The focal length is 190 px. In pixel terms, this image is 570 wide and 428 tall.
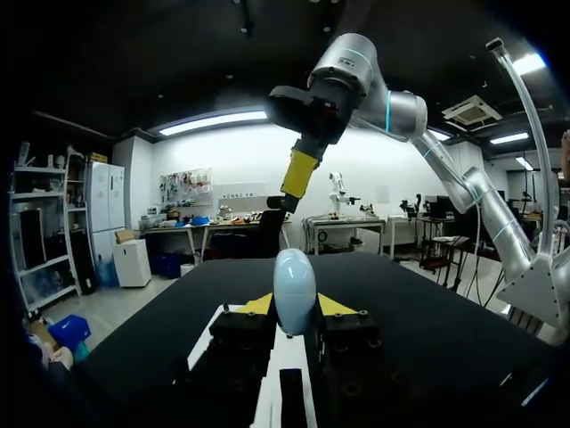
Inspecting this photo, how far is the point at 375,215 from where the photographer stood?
2411mm

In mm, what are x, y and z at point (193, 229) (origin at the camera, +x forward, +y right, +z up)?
(2759, -1718, -82)

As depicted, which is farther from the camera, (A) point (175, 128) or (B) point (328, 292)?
(A) point (175, 128)

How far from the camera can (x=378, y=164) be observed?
3095mm

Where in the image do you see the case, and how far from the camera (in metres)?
(295, 290), 0.090 metres

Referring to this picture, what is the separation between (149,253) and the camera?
7.974 feet

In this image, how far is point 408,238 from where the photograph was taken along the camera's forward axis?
3.249 meters

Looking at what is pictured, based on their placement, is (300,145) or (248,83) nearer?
(300,145)

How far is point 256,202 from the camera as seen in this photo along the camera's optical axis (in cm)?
302.0

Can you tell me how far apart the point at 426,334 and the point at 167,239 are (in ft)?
12.247

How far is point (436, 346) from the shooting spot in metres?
0.171

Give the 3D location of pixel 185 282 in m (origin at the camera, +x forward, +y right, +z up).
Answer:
(0.453, -0.323, -0.166)

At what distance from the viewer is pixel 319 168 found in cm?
308.1

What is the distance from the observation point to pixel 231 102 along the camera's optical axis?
256.6cm

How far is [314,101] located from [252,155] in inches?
122.54

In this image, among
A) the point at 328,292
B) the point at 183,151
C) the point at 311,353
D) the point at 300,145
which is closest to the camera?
the point at 300,145

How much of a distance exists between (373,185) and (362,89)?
318.4cm

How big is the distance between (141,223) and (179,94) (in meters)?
2.390
